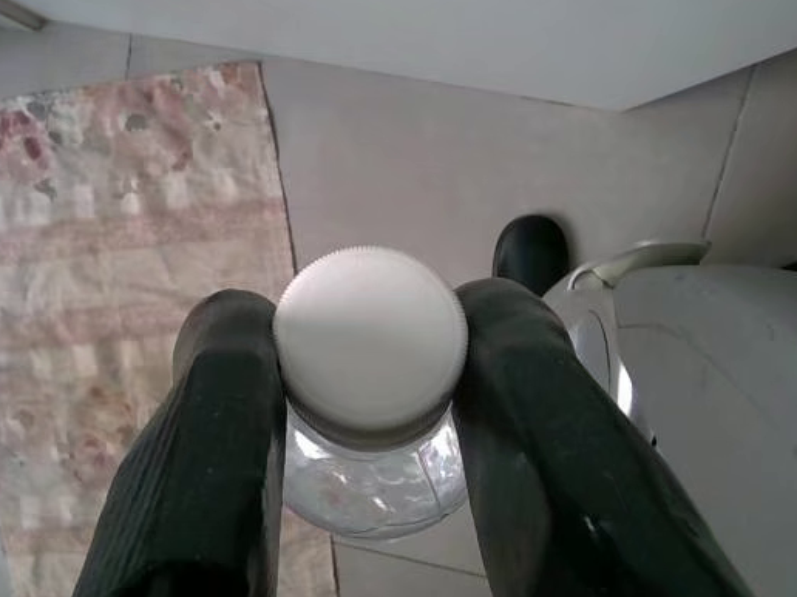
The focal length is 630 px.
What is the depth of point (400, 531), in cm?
11.8
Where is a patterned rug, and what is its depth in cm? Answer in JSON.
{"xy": [94, 207], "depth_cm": 69.0}
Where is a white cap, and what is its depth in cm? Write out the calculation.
Location: (369, 323)
Edge pixels: (356, 247), (390, 447)
Size in pixels = sqrt((390 - 356)^2 + (447 - 247)^2) = 203 px
Real size ≈ 2.8 cm
Distance from the camera = focal length * real size / size in pixels = 630 * 2.8 / 203 = 8.7 cm
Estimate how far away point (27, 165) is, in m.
0.693
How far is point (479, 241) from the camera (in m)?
0.632
